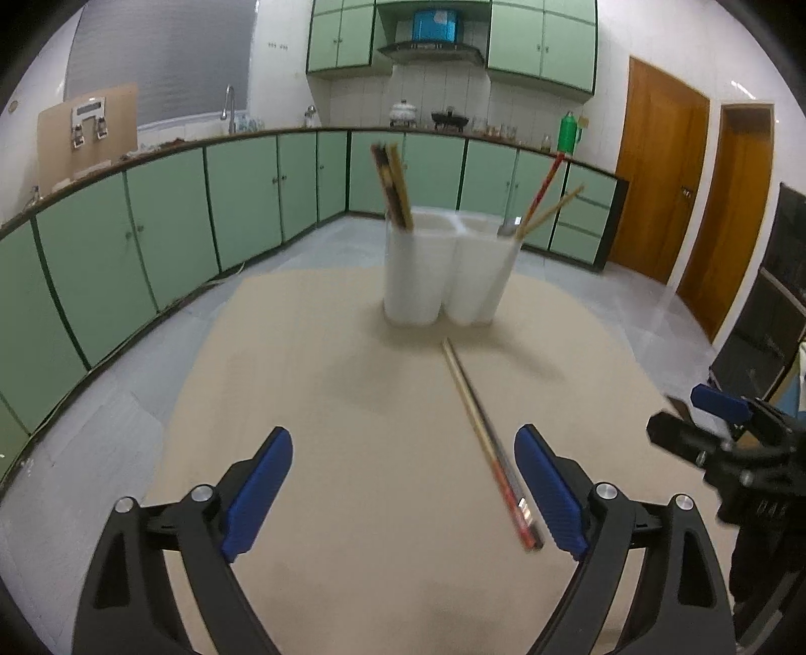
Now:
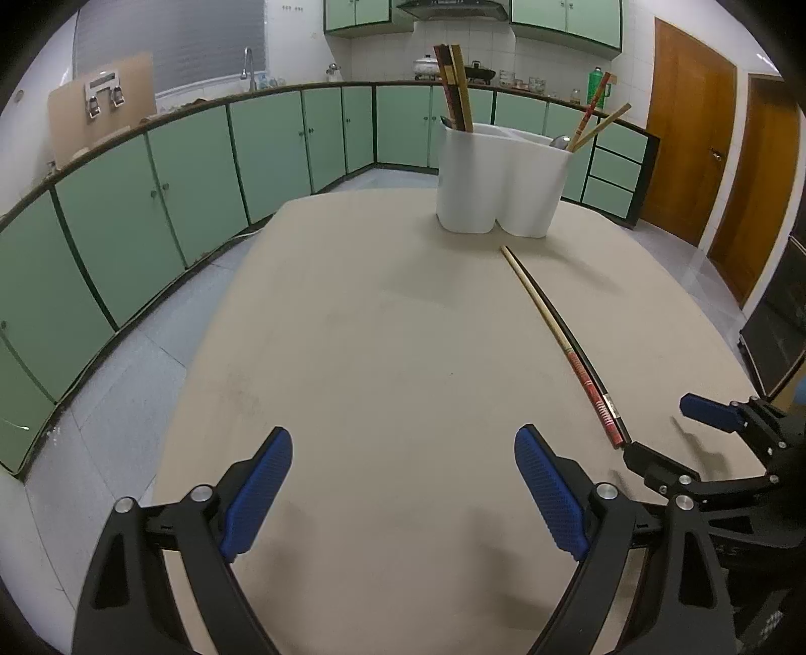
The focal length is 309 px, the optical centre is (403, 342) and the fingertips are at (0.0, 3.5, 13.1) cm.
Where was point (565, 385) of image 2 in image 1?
[489, 491]
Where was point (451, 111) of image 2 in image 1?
[392, 211]
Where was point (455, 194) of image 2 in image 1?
[399, 289]
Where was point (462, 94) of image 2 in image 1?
[401, 194]
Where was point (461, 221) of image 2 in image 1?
[405, 313]
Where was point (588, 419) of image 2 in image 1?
[506, 522]
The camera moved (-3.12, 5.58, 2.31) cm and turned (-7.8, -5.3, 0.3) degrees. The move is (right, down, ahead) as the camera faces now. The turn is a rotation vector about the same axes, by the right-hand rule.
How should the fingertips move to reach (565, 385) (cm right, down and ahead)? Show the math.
Match in image 1: (489, 491)
Lens distortion: too large to triangulate
Depth by eye: about 19.2 cm
Right of the camera: about 11.3 cm
Down from the camera: about 3.0 cm
From the fingertips = (right, down, depth) - fingertips = (11.3, 3.0, 19.2) - (0.0, 3.5, 13.1) = (11.3, -0.5, 6.1) cm
Between the fingers? no
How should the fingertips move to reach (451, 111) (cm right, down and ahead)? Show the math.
Match in image 1: (392, 211)
Lens distortion: too large to triangulate
Depth by eye: about 22.1 cm
Right of the camera: about 4.4 cm
Down from the camera: about -21.1 cm
From the fingertips = (right, down, depth) - fingertips = (4.4, -21.1, 22.1) - (0.0, 3.5, 13.1) = (4.4, -24.6, 9.0) cm
Between the fingers? no
